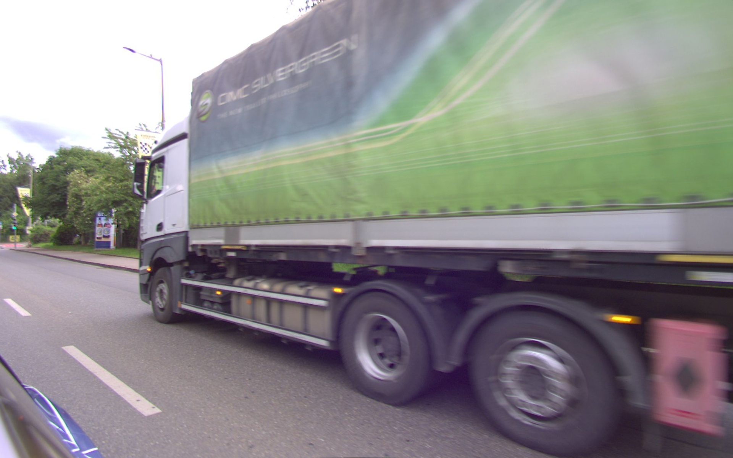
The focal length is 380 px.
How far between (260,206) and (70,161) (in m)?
42.4

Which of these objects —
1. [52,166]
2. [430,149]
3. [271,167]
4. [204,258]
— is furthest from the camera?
[52,166]

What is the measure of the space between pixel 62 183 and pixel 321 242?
41940mm

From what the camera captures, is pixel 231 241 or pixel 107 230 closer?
pixel 231 241

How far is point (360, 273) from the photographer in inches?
217

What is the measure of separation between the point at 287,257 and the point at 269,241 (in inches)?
14.3

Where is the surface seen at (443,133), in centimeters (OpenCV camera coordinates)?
(66, -74, 308)

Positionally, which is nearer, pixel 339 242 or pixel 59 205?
pixel 339 242

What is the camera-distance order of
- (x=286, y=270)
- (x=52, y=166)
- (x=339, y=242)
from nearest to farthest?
(x=339, y=242) → (x=286, y=270) → (x=52, y=166)

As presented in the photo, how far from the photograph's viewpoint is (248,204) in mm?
4818

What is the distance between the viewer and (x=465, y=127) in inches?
117

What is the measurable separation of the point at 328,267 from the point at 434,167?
5.86 feet

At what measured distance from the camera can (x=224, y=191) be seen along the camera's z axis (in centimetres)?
525

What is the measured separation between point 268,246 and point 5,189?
96.9 m

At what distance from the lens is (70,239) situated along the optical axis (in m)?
44.1

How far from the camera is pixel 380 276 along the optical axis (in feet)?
18.1

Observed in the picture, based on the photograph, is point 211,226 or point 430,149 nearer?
point 430,149

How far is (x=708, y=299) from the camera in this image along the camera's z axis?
2434mm

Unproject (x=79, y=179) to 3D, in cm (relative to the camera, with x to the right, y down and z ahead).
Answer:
(-2364, -393, 3206)

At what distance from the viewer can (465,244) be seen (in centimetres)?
289

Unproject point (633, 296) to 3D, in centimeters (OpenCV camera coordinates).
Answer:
(253, 62, 353)

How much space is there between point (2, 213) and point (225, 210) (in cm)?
9296

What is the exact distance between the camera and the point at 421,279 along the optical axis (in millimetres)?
5159
